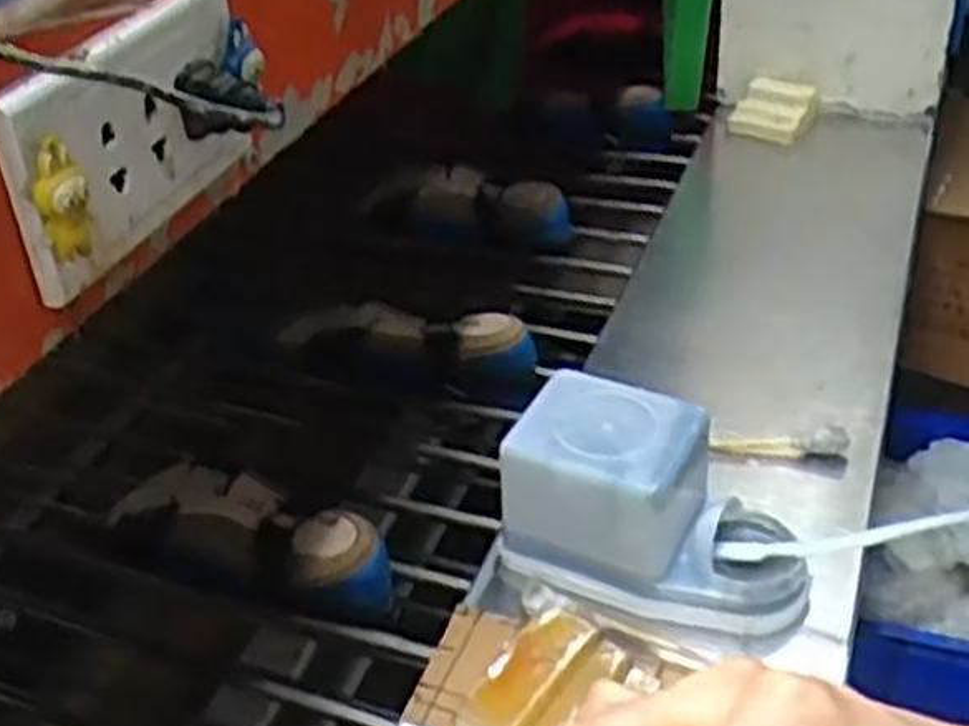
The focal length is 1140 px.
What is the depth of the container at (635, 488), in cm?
72.6
